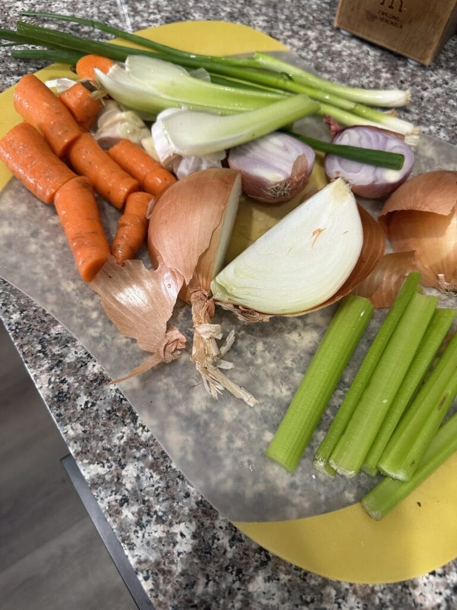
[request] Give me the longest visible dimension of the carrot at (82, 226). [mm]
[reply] 57
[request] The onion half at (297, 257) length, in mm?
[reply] 83
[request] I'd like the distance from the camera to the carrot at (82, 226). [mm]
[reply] 351
